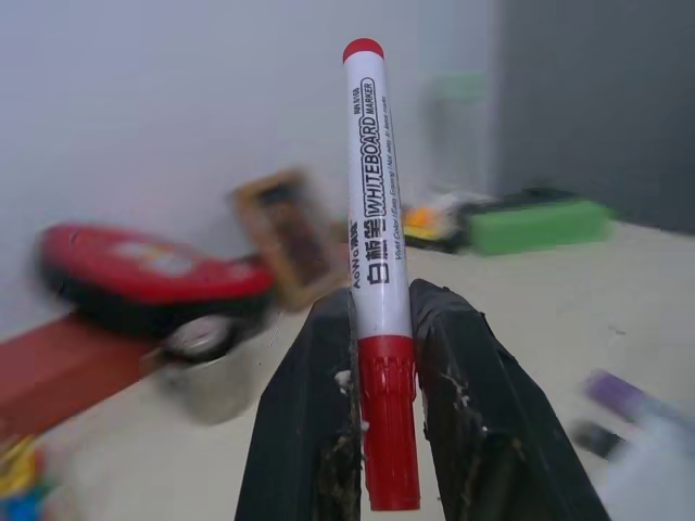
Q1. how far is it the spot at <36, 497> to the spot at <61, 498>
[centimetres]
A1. 1.6 centimeters

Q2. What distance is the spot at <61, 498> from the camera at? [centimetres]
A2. 31.9 centimeters

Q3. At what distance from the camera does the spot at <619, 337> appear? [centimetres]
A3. 43.6 centimeters

